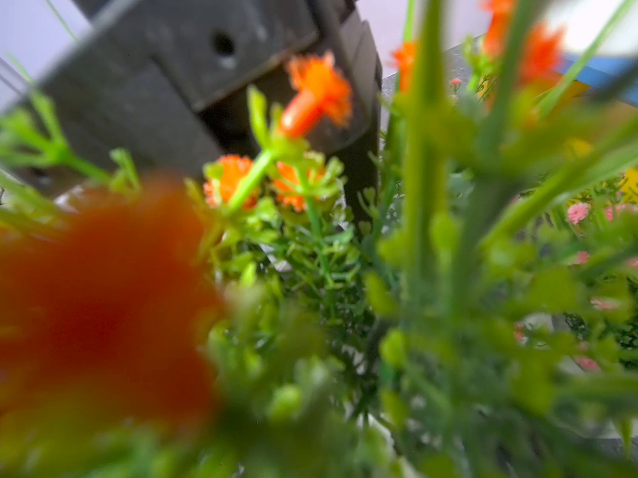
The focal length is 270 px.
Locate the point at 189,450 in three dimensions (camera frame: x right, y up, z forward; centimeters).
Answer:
(-1.7, -2.6, 3.7)

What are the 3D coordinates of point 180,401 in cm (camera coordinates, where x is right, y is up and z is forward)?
(-1.8, -1.9, 3.6)

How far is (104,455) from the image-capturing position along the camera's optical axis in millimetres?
34

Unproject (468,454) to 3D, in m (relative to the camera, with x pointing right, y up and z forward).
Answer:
(0.024, -0.032, 0.041)

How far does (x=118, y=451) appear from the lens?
0.034m

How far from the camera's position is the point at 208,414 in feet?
0.125

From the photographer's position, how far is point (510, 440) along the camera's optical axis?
4.2cm

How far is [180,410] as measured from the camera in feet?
0.118

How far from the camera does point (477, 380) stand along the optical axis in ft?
0.127

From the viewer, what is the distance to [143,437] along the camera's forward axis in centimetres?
3.5

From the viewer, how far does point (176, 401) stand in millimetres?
36

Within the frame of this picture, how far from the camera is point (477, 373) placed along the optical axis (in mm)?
39
